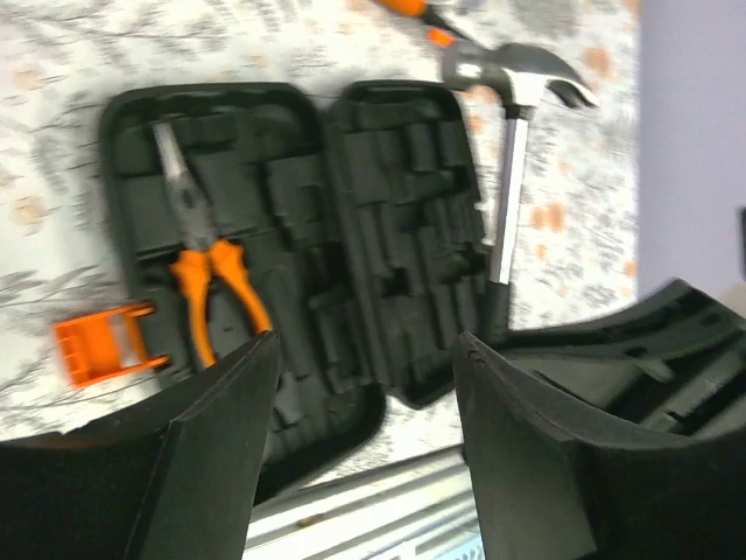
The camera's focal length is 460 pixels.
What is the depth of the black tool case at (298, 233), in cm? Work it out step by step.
True size ≈ 25.2 cm
Endpoints: (273, 82), (336, 461)
Apparent size = √((336 − 273)² + (461 − 82)²) = 384 px
Distance = focal length × true size / apparent size = 460 × 25.2 / 384 = 30.2 cm
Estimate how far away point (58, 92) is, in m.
0.237
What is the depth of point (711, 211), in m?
0.675
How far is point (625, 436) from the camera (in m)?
0.067
